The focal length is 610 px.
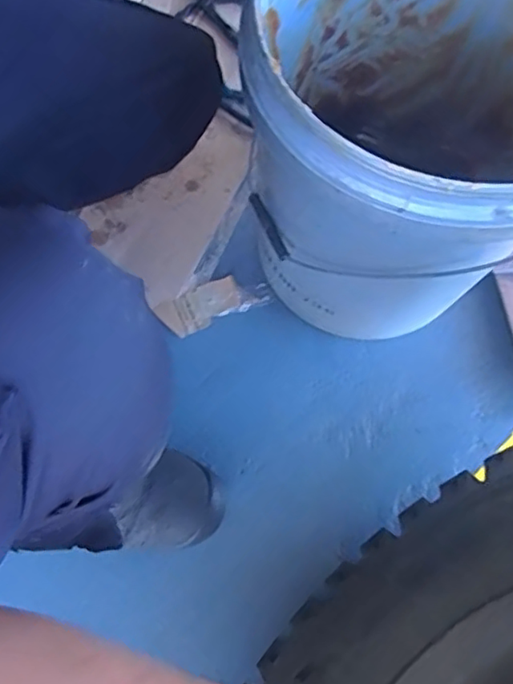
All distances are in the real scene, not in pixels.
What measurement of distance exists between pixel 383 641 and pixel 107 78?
0.533m

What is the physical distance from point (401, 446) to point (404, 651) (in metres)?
0.270

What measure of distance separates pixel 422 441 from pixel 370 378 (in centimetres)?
9.2

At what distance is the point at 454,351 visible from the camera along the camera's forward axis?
2.452 ft

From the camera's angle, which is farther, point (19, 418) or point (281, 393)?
point (281, 393)

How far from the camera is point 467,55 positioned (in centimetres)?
63.9

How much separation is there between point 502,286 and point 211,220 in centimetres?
36.3

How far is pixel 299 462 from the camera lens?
706 mm

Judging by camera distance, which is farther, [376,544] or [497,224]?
[376,544]

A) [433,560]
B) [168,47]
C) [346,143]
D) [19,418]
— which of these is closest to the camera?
[19,418]

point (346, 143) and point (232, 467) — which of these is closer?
point (346, 143)

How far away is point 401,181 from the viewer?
0.391 metres

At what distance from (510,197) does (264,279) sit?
0.398 metres

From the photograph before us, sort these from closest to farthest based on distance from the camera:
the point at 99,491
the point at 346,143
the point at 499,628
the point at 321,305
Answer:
the point at 99,491
the point at 346,143
the point at 499,628
the point at 321,305

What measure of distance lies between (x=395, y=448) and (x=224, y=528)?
0.214m

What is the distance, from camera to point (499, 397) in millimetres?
719

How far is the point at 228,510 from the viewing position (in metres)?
0.674

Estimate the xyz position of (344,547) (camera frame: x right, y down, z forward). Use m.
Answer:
(0.094, 0.221, 0.678)

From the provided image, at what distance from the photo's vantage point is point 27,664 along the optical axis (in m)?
0.291

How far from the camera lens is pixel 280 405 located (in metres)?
0.726

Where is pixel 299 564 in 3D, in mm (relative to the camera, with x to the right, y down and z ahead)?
(45, 235, 663)

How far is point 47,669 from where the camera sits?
291 mm

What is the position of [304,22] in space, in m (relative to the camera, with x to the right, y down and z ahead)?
(0.046, -0.305, 0.573)
